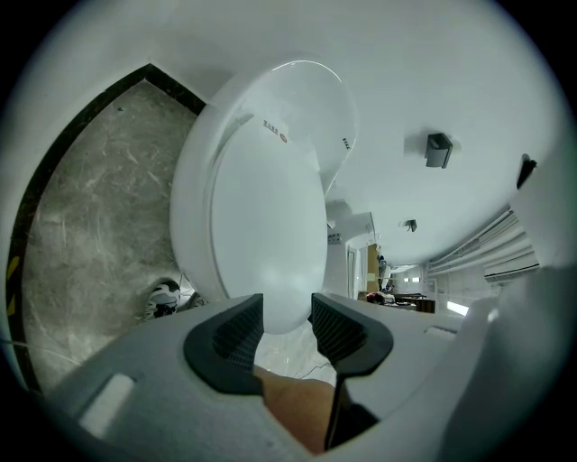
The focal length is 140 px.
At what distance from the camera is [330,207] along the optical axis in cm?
127.5

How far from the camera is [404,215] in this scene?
3.898 ft

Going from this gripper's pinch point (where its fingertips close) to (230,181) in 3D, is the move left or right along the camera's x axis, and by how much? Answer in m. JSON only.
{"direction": "left", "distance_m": 0.088}

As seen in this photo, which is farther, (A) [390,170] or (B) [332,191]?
(B) [332,191]

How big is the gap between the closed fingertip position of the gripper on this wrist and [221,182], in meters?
0.160

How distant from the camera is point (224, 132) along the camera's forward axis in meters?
0.172

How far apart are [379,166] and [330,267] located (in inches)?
31.63

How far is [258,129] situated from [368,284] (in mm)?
2242

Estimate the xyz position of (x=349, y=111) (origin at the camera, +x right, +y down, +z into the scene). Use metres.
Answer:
(0.160, -0.307, 0.274)

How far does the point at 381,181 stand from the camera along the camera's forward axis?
32.99 inches

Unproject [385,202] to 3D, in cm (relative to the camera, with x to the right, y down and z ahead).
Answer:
(86.9, -23.3, 106.0)

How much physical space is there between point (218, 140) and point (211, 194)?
0.284 feet

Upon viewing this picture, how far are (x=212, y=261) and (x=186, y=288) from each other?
1.531ft

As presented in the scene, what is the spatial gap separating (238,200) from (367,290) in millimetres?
2252

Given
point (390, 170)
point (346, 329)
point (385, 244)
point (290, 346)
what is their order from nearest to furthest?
point (346, 329) → point (390, 170) → point (290, 346) → point (385, 244)

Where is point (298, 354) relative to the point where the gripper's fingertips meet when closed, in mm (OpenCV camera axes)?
(90, 1112, 886)

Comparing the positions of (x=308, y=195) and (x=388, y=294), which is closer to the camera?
(x=308, y=195)

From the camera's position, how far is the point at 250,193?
0.654 feet

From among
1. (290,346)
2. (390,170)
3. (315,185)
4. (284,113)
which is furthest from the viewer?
(290,346)

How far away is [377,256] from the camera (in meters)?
2.032

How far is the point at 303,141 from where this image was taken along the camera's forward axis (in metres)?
0.348

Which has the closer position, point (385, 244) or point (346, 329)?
point (346, 329)

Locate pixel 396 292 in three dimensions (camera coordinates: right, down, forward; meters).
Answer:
(4.138, 2.467, 4.136)

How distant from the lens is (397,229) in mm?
1525

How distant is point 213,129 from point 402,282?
6347 millimetres

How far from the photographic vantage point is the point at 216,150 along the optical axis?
0.166 m

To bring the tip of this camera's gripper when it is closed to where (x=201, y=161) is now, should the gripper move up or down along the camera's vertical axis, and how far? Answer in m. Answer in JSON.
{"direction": "up", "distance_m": 0.146}
